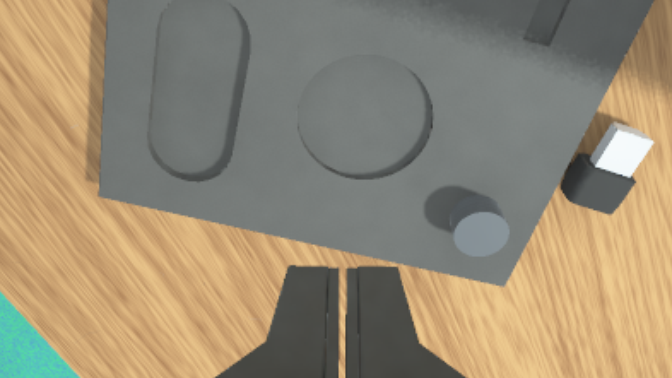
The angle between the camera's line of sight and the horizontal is 59 deg.
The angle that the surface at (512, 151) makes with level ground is 0 deg.
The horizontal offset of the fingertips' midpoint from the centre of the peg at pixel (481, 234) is 9.0 centimetres.
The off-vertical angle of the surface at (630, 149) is 90 deg.
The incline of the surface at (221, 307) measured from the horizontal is 0 deg.
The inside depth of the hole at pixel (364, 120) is 0.3 centimetres.
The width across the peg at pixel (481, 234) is 2.3 centimetres.
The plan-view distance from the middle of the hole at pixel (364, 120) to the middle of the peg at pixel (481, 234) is 6.7 centimetres.
